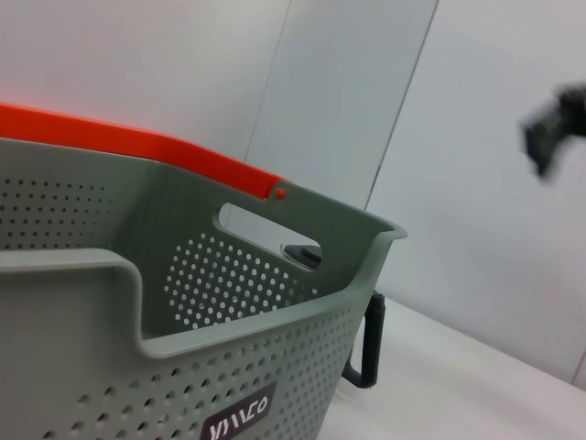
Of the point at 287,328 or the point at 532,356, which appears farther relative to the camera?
the point at 532,356

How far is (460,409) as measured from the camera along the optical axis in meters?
0.611

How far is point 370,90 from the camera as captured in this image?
2.706 ft

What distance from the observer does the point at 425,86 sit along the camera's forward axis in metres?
0.919

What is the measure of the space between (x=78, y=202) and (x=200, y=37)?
0.187m

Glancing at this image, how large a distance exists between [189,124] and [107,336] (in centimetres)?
39.0

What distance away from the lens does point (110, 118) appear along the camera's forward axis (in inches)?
18.18

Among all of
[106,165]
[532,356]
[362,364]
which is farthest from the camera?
[532,356]

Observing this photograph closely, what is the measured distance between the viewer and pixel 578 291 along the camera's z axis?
824 millimetres

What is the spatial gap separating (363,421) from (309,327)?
0.837ft

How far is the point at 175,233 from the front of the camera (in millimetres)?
509

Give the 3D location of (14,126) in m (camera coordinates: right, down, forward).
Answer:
(-0.189, -0.067, 0.391)

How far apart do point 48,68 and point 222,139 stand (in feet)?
0.701

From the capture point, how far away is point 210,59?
531mm

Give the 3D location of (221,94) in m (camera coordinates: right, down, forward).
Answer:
(-0.066, -0.129, 0.561)

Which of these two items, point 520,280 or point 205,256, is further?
point 520,280

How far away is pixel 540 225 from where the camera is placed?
0.844m

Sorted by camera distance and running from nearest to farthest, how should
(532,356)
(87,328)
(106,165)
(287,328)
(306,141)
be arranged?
(87,328), (287,328), (106,165), (306,141), (532,356)

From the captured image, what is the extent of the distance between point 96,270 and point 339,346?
235mm

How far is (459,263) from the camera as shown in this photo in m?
0.903

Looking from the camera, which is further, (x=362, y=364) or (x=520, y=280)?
(x=520, y=280)

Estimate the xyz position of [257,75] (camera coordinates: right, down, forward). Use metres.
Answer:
(-0.031, -0.158, 0.598)

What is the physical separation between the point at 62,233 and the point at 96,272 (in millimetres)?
323
